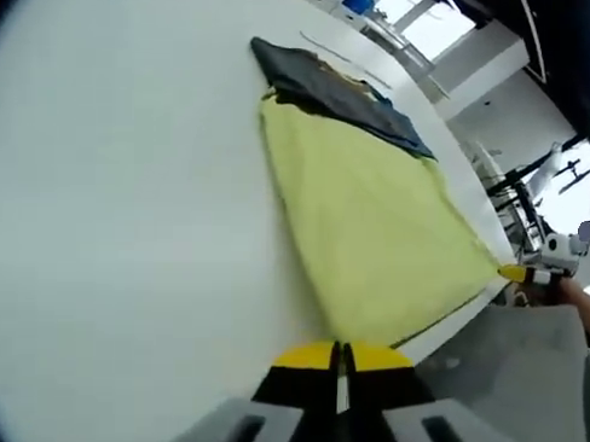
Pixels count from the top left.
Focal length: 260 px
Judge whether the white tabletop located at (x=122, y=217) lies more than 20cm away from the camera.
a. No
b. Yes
a
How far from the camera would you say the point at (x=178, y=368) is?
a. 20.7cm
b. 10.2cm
b
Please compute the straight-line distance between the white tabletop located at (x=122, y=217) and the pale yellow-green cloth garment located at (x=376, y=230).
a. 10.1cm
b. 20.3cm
b
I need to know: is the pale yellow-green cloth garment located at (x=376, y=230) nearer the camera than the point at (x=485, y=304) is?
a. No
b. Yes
b
